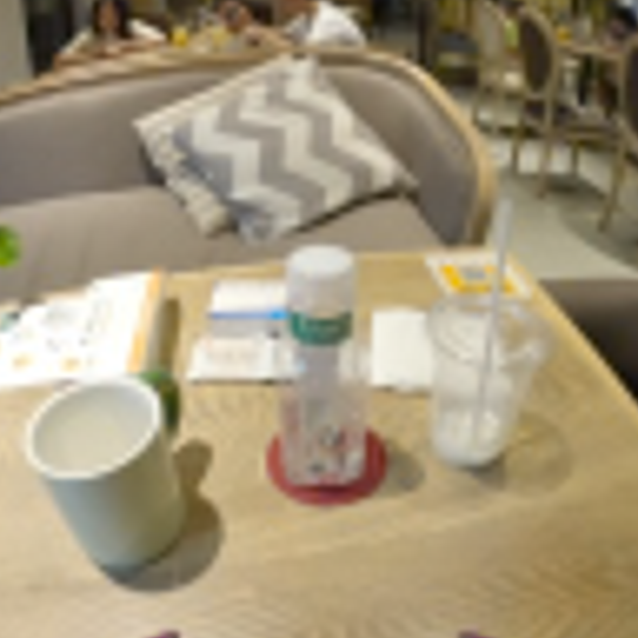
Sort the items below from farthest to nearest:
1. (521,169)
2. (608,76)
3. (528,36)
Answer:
(608,76) → (521,169) → (528,36)

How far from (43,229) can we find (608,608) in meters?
1.335

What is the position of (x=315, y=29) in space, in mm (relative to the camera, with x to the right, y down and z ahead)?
(-15, -1373, 2488)

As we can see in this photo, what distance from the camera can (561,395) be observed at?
19.03 inches

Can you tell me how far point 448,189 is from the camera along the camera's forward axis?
1191 millimetres

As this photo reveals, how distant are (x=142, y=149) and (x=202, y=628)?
131.3cm

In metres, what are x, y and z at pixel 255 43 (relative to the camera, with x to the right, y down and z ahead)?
(-0.286, -1.302, 2.482)

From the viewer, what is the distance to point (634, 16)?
322.5 centimetres

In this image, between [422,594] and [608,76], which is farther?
[608,76]

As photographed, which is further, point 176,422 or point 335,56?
point 335,56

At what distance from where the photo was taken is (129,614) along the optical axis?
12.28 inches

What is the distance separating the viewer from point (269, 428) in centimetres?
44.8

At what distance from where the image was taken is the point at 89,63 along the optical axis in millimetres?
2639

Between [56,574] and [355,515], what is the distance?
21.1cm

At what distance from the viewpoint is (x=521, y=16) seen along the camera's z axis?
249.2 cm

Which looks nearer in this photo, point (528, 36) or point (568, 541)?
point (568, 541)

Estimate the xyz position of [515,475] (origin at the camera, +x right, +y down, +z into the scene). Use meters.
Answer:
(0.148, 0.113, 0.407)

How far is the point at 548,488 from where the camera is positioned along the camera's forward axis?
0.396 m

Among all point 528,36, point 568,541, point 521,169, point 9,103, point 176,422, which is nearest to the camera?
point 568,541

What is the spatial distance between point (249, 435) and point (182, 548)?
0.369 ft

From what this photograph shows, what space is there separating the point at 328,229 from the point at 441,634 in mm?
986

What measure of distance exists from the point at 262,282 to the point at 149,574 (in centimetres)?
35.9

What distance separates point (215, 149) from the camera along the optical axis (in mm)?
1222
